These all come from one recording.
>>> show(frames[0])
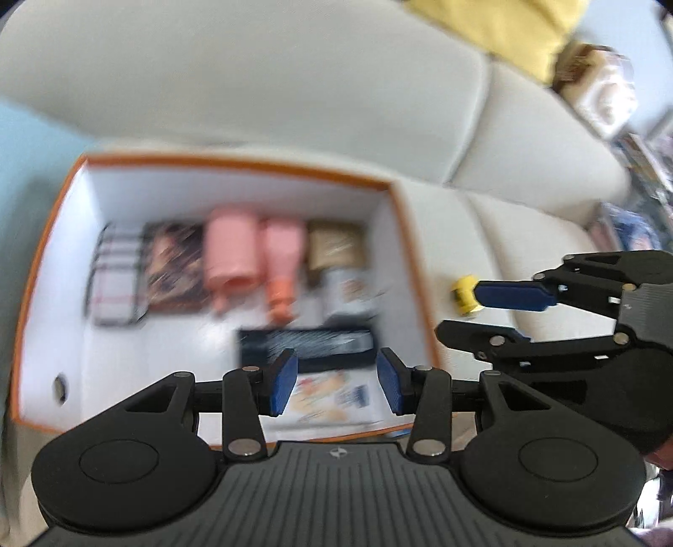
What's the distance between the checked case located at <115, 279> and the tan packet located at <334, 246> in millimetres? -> approx 219 millimetres
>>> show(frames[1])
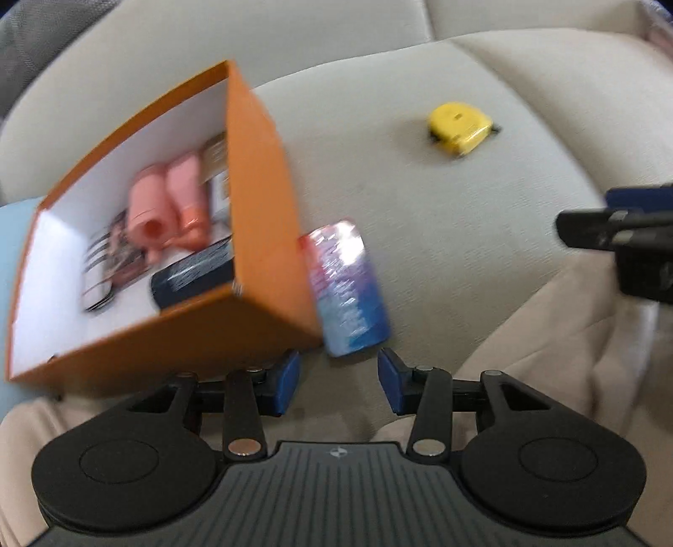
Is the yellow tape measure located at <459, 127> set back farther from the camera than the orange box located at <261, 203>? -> yes
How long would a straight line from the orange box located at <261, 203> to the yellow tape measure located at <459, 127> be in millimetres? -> Somewhere around 193 millimetres.
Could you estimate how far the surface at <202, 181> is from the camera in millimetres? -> It's about 261 millimetres away.
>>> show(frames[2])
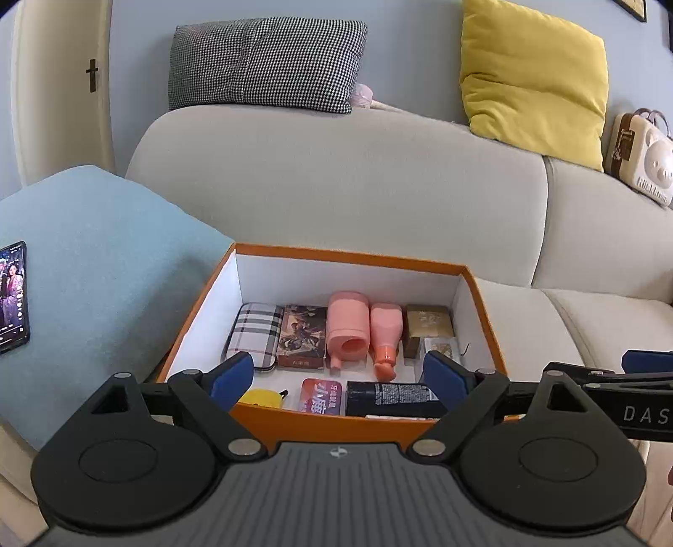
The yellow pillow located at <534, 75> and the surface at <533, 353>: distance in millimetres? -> 615 millimetres or so.
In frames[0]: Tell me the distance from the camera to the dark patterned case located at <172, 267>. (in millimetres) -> The dark patterned case located at <172, 267> sits about 260 millimetres away.
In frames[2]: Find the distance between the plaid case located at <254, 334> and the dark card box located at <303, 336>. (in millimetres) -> 60 millimetres or so.
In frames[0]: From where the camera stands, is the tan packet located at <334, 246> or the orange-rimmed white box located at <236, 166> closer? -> The nearer one is the orange-rimmed white box.
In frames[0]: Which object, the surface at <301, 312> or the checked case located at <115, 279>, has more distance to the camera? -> I'd go with the surface at <301, 312>.
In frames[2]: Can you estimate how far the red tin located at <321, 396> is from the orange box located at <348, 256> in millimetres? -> Looks like 168 millimetres.
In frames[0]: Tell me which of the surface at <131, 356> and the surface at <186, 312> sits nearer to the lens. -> The surface at <131, 356> is in front.
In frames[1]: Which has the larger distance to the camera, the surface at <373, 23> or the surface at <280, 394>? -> The surface at <373, 23> is more distant.
